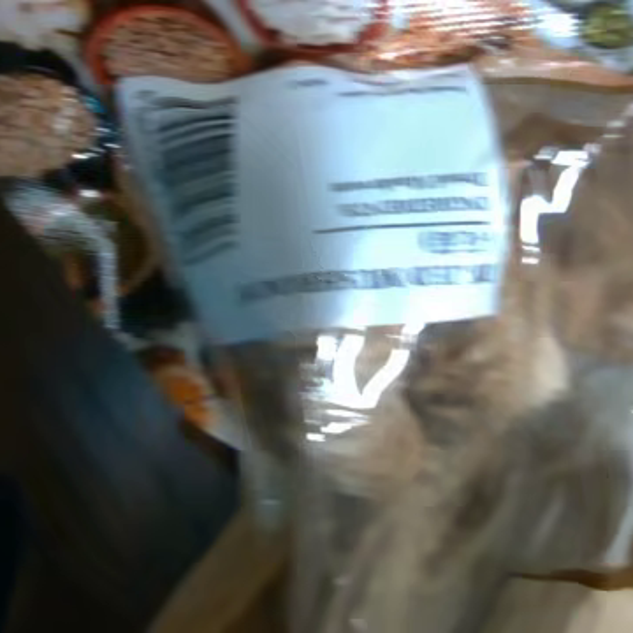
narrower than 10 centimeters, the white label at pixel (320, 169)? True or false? true
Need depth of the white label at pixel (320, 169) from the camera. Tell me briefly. In this image, the depth of the white label at pixel (320, 169) is roughly 0.070 meters.
